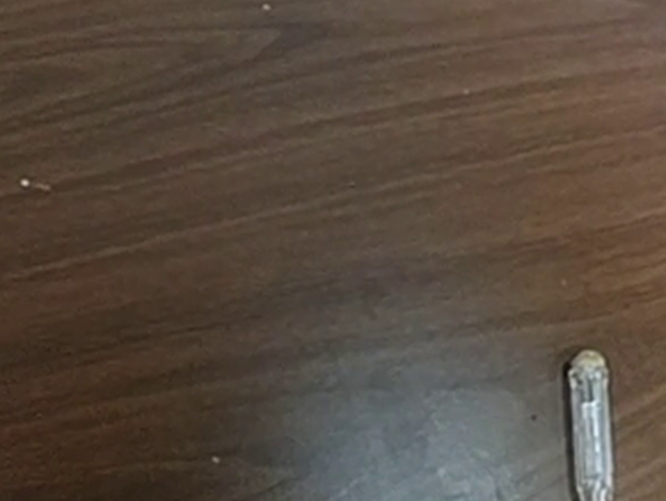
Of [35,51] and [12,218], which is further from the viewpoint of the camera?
[35,51]

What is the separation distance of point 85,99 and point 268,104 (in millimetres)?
83

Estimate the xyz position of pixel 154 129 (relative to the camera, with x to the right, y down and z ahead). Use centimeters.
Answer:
(-7.8, -5.1, 32.6)

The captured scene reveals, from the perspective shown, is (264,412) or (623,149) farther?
(623,149)

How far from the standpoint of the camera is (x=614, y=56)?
0.371 metres

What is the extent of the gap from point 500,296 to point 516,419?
51mm

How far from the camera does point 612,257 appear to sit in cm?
31.0

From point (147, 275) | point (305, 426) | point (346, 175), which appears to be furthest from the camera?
point (346, 175)

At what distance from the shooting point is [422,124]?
33.8cm

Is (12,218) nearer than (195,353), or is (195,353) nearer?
(195,353)

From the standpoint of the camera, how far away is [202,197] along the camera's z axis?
1.020ft

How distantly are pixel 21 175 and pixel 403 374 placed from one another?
0.581 ft

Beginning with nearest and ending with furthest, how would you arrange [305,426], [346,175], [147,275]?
1. [305,426]
2. [147,275]
3. [346,175]

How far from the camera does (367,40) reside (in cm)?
36.2

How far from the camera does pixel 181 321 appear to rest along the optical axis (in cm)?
28.4

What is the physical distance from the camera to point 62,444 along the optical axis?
258 mm

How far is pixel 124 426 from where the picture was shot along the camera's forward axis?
0.263 metres

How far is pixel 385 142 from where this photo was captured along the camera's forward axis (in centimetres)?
33.1

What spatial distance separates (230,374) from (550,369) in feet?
0.393

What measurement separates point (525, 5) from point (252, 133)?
16.6cm

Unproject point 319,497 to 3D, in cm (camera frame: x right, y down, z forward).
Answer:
(-0.7, 8.4, 25.6)

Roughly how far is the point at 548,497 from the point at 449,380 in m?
0.056

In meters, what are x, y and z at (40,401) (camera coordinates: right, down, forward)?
(-0.107, 0.055, 0.264)
